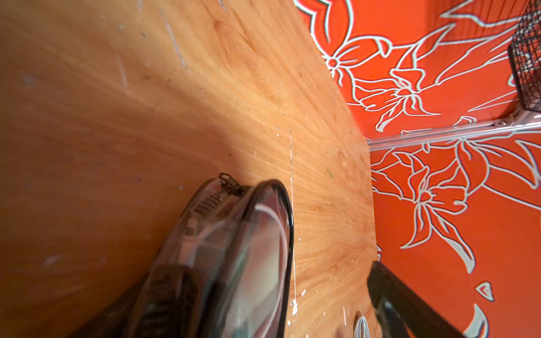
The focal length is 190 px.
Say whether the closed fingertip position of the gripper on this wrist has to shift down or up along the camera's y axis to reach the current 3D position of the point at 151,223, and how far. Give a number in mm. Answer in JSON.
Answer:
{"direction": "up", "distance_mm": 23}

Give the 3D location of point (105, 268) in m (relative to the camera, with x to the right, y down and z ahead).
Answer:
(-0.070, 0.040, 0.078)

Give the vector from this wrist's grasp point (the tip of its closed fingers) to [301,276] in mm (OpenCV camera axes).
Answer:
(30, 65, 112)

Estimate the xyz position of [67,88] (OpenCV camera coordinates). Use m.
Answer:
(-0.082, -0.028, 0.075)

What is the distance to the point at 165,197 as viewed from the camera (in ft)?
0.33

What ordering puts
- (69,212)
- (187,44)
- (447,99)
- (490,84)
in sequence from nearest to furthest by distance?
1. (69,212)
2. (187,44)
3. (490,84)
4. (447,99)

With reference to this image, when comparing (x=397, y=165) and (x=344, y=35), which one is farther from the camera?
(x=397, y=165)

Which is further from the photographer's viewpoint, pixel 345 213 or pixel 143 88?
pixel 345 213

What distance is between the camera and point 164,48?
0.11 metres

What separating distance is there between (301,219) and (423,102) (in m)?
0.54

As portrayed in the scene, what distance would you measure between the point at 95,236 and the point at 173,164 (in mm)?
43

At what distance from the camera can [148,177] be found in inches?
3.76

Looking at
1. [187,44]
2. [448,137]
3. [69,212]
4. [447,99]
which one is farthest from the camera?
[448,137]

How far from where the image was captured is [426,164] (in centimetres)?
67.0

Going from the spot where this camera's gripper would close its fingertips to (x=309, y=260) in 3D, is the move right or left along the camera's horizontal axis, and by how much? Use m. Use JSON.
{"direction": "right", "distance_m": 0.043}

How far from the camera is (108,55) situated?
0.09 meters

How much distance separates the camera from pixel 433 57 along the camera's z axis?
1.291 feet

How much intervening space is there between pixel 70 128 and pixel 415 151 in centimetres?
86.7

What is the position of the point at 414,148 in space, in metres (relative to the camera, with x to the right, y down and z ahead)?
(0.521, -0.051, 0.702)

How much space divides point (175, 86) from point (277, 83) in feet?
0.41

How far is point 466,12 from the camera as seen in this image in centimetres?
31.0

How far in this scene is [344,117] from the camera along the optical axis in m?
0.44

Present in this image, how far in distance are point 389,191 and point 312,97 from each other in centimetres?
59.6

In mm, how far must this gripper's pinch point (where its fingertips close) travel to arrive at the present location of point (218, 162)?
74

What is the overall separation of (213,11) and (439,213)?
797mm

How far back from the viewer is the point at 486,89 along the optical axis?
0.47 m
